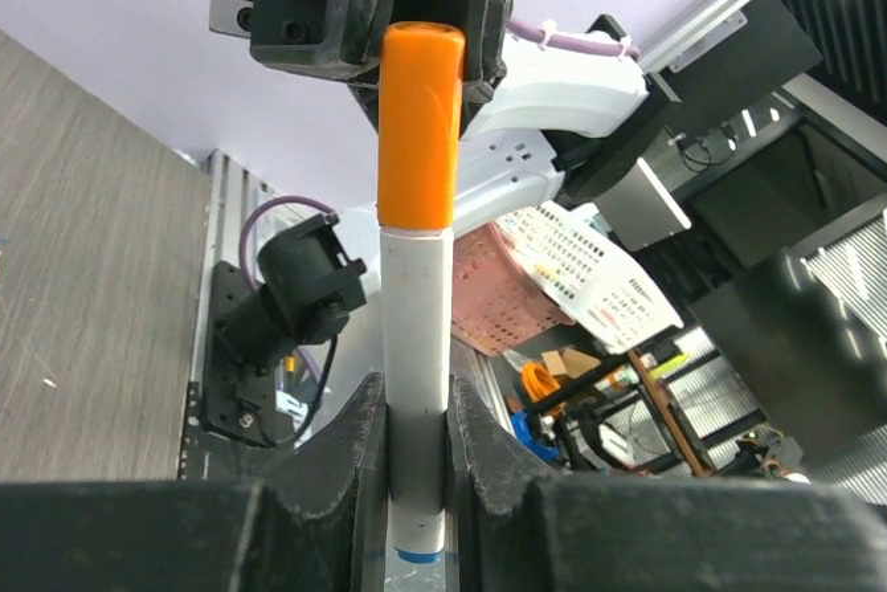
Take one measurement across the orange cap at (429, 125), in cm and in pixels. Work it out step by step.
Actual size ≈ 1.3 cm
Opposite edges: (379, 123), (459, 127)
Size in the image = √((459 − 379)² + (127 − 123)²) = 80 px
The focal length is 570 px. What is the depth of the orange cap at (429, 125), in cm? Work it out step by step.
Distance from the camera = focal length × actual size / size in the image = 570 × 1.3 / 80 = 9.3 cm
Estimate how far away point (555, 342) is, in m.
4.589
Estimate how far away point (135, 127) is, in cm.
60.5
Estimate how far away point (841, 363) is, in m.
3.393
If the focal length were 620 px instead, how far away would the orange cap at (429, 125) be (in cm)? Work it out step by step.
Distance from the camera = focal length × actual size / size in the image = 620 × 1.3 / 80 = 10.1 cm
